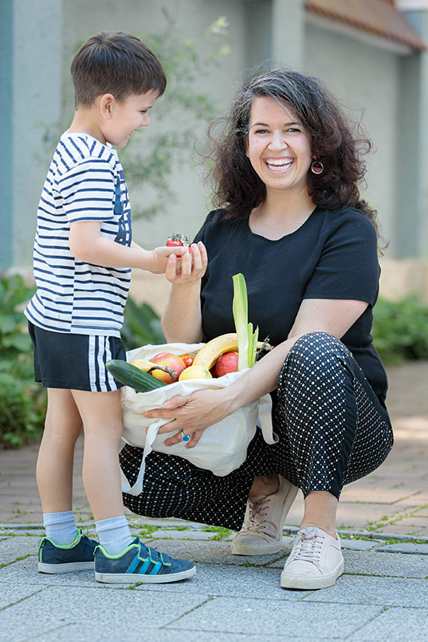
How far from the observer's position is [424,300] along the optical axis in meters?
19.7

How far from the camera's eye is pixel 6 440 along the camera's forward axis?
7.98 m

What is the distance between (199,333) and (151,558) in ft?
3.45

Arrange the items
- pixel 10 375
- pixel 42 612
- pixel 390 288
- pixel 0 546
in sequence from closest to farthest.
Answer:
1. pixel 42 612
2. pixel 0 546
3. pixel 10 375
4. pixel 390 288

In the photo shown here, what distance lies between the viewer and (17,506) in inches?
230

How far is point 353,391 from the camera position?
4.25m

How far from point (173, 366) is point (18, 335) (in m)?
4.02

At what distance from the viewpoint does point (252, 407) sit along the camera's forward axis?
4.35 m

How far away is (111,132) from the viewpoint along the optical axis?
14.1 ft

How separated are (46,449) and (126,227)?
0.70m

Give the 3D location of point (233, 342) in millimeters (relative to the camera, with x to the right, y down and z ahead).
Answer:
(60, 66, 4593)

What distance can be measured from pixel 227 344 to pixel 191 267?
296 millimetres

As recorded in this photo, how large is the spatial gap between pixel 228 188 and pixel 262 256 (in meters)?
0.41

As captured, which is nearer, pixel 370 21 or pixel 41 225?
pixel 41 225

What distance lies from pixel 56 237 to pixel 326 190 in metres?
1.04

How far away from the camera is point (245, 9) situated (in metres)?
14.0

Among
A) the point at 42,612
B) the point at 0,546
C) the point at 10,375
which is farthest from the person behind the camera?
the point at 10,375

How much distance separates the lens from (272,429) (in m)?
4.43

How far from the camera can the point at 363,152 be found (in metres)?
5.14

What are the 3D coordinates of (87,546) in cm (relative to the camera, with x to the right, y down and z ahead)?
(-38, 67, 440)

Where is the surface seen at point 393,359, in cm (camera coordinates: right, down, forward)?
(187, 40, 1541)

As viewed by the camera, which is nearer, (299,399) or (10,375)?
(299,399)

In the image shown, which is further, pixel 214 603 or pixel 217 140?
pixel 217 140
